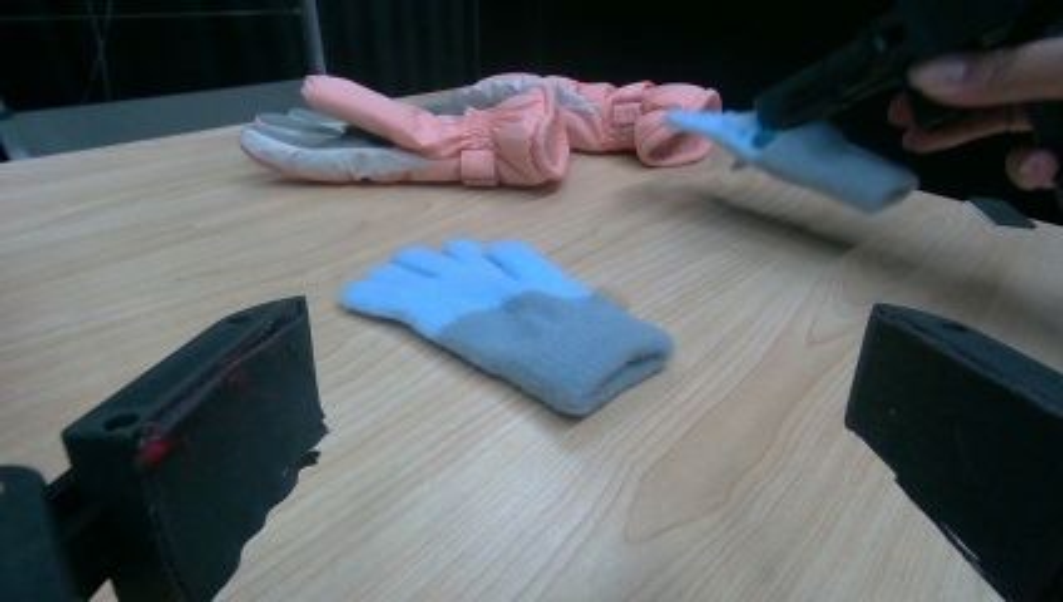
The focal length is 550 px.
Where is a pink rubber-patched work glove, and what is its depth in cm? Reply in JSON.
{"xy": [617, 124], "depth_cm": 40.4}
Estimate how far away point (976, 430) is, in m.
0.066
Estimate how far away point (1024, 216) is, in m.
0.344
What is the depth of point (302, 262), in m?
0.268
